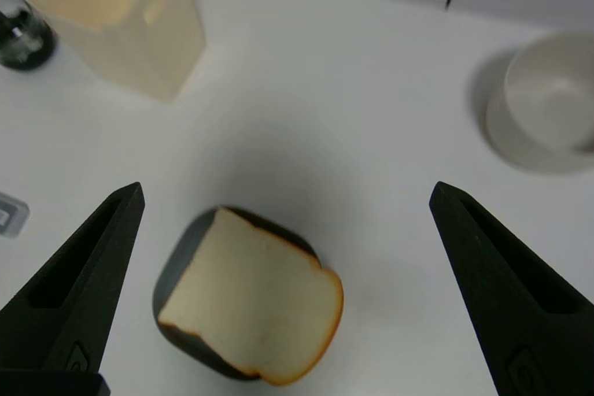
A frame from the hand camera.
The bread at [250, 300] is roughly 5 inches across.
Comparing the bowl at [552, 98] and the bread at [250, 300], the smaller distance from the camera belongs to the bread.
